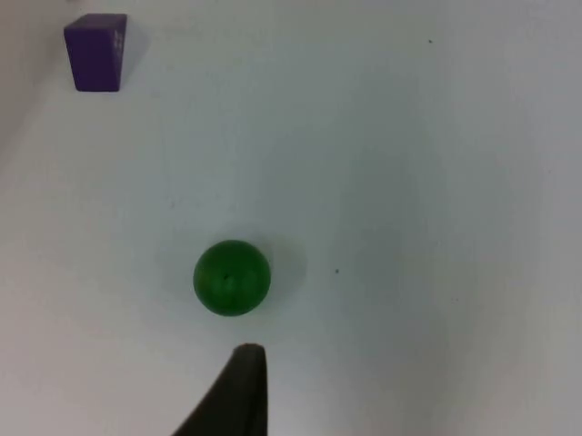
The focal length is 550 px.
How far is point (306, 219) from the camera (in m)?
0.35
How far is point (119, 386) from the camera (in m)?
0.33
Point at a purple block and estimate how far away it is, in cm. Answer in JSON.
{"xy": [96, 52], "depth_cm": 36.0}
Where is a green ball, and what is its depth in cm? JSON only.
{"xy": [231, 278], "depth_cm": 30.9}
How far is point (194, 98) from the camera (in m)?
0.38
